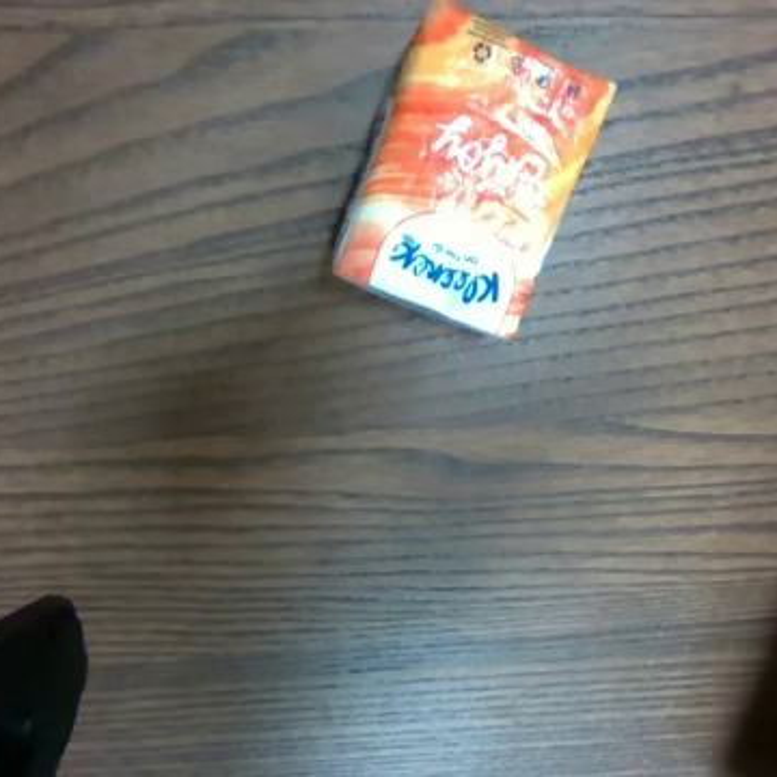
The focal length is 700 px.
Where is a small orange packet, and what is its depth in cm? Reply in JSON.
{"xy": [495, 111], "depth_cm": 17.9}
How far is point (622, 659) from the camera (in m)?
0.240
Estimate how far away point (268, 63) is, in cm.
20.2
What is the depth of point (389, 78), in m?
0.205
